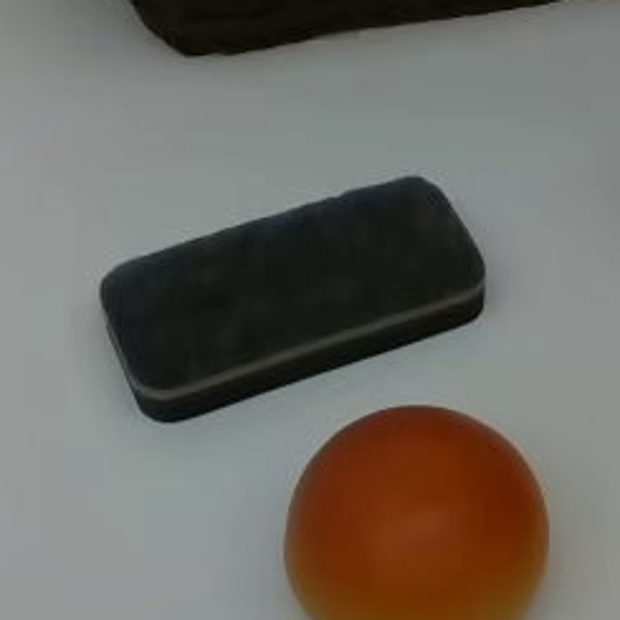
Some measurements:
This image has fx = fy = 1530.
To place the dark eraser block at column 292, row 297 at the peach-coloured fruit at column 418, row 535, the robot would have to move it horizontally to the right in the image.
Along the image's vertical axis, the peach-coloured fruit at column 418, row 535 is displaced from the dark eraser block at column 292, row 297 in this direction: down.
